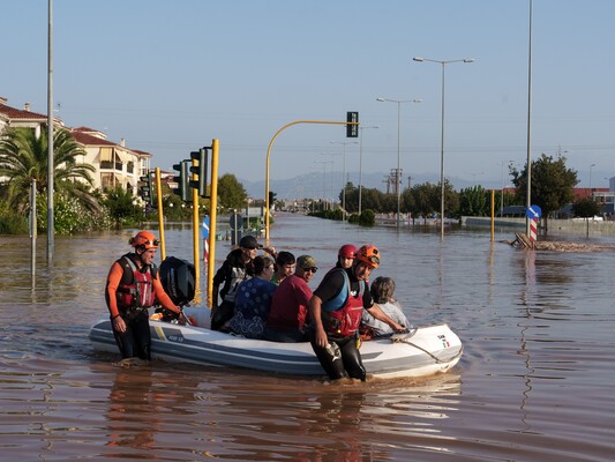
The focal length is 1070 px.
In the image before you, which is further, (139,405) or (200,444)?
(139,405)

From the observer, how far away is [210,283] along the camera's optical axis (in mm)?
15561

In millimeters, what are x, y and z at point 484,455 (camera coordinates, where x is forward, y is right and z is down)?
(7329, 1206, 1534)

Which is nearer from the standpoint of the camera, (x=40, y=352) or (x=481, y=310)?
(x=40, y=352)

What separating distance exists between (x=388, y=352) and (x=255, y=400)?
163 centimetres

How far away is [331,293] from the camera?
941cm

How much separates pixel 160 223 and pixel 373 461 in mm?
9869

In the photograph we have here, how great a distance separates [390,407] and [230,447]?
2089 millimetres

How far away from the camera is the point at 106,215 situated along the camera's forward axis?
65665 mm

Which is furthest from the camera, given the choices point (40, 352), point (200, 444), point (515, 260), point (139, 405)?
point (515, 260)

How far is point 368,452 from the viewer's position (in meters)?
7.41

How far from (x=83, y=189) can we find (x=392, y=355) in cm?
5309

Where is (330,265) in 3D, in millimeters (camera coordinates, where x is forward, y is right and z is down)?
(29771, 641, 946)

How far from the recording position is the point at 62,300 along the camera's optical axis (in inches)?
723

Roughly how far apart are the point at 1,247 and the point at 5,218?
49.5 ft

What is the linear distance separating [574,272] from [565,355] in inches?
643

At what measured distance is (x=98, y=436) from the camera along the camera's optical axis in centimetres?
770

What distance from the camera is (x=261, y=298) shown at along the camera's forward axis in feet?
35.6

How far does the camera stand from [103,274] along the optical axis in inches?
996

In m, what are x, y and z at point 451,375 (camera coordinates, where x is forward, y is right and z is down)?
(10.88, 1.46, 1.47)

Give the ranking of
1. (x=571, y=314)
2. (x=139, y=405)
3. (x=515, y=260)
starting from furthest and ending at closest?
(x=515, y=260) → (x=571, y=314) → (x=139, y=405)

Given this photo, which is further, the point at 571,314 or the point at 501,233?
the point at 501,233

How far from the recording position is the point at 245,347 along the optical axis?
10637 millimetres
